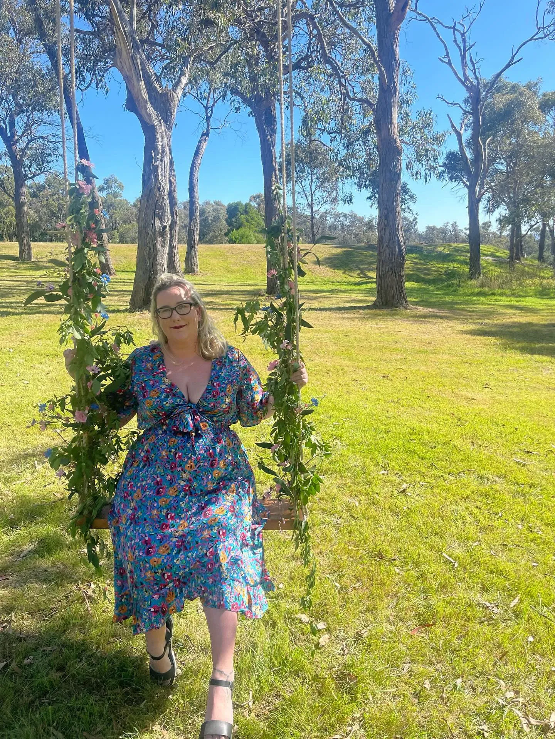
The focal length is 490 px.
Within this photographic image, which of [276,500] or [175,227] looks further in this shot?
[175,227]

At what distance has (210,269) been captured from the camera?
21.7 m

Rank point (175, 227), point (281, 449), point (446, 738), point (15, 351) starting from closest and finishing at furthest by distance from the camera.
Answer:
1. point (446, 738)
2. point (281, 449)
3. point (15, 351)
4. point (175, 227)

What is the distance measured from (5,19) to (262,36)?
9990mm

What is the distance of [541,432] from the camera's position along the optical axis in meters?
4.27

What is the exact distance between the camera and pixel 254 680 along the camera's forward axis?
6.00 feet

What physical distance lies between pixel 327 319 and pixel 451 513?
7.28 metres

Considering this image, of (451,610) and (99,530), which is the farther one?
(99,530)

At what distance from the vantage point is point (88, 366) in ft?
6.20

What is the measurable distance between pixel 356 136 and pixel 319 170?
2280 centimetres

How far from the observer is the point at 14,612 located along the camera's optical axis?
2160mm

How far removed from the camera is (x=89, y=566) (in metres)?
2.51

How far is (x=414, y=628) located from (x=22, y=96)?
22.2m

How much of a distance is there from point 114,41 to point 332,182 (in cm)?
2226

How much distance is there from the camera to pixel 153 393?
197 cm

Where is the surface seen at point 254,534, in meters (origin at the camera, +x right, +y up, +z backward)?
(-0.08, -0.61, -1.81)

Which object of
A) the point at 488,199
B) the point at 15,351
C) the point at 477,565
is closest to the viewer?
the point at 477,565

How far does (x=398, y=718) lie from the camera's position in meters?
1.69

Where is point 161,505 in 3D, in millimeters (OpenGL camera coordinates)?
(-406, -478, -1703)

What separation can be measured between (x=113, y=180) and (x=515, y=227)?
34.8m

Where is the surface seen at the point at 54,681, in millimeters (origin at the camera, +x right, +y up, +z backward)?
(-828, -1161, -1806)

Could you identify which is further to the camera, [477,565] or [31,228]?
[31,228]

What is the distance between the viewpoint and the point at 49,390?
16.2 ft
